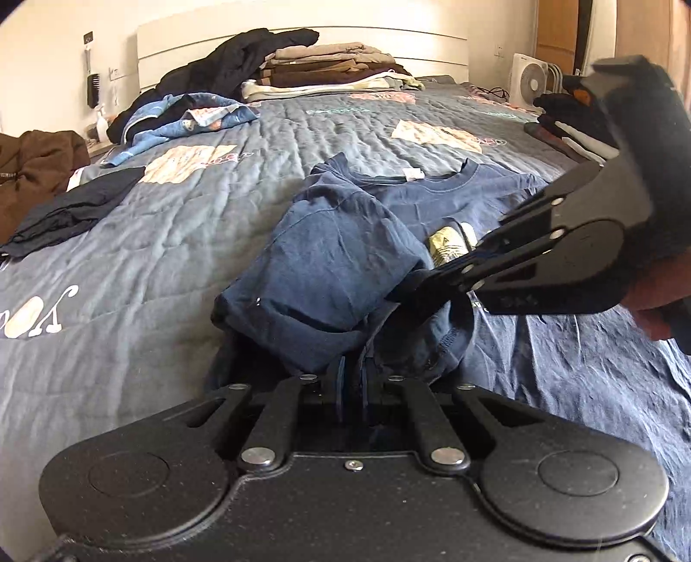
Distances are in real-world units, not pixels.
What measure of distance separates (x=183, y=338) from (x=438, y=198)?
310 mm

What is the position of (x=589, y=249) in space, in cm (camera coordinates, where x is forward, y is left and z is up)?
(10.7, -9.8, 1.5)

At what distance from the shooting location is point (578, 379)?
18.3 cm

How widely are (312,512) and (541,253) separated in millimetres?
142

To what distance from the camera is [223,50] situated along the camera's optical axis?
854 millimetres

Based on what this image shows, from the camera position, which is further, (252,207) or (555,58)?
(555,58)

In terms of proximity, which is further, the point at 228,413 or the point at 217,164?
the point at 217,164

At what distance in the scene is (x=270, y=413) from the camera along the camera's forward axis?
76mm

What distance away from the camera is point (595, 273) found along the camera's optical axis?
9.7 centimetres

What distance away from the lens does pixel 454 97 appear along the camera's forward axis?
3.649 feet

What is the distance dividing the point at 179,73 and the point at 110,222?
3.235ft

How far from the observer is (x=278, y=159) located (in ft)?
1.594

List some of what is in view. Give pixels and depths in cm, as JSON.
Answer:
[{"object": "bed", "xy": [182, 242], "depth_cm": 30.4}]

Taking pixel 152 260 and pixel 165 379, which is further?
pixel 152 260

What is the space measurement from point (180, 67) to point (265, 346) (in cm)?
136.5

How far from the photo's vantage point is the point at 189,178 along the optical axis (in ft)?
1.476

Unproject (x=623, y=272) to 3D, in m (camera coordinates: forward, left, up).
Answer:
(0.091, -0.103, 0.005)

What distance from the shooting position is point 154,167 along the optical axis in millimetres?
517
